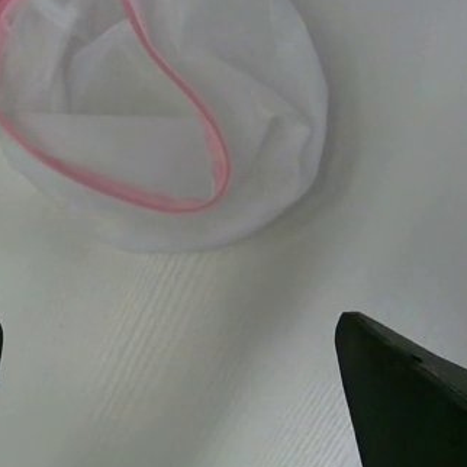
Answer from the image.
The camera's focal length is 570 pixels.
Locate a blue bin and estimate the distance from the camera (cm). not in the image
